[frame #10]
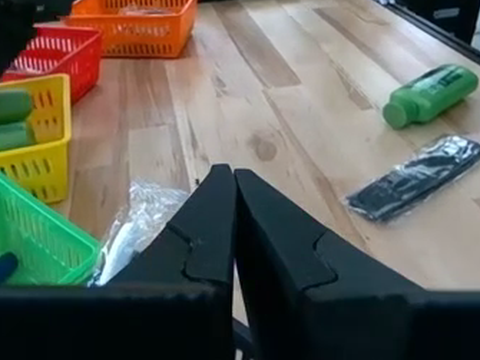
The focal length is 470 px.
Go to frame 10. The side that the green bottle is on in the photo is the right.
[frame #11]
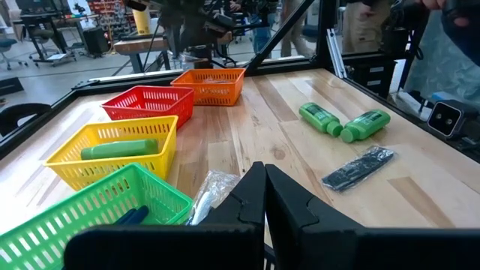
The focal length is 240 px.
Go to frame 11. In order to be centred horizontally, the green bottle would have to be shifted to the left.
